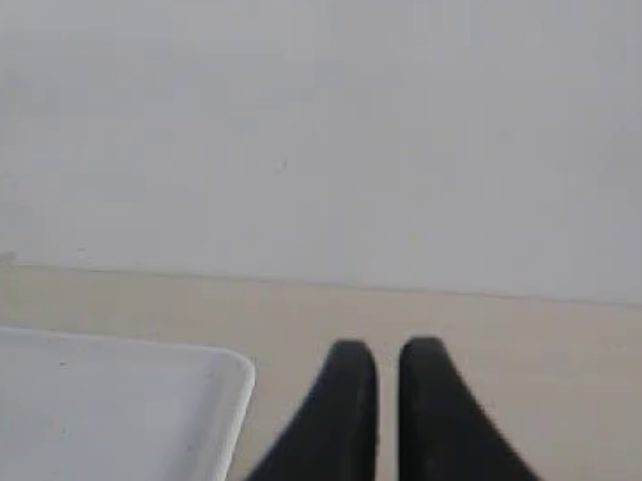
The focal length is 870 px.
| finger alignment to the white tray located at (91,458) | left by 16 centimeters, down by 24 centimeters |
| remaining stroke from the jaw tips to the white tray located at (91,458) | 28 centimeters |
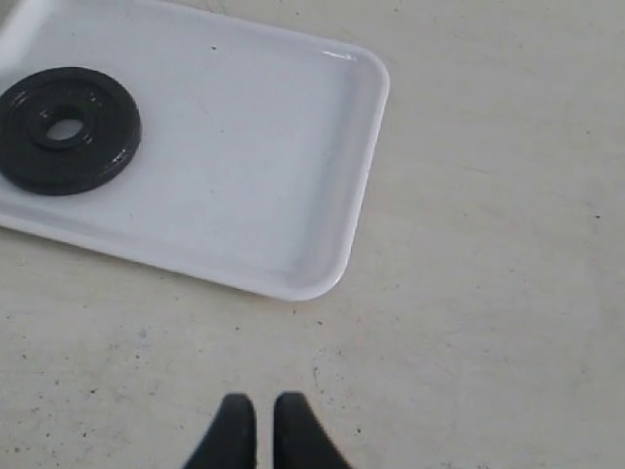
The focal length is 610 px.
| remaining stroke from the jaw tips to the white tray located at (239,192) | 26 centimeters |
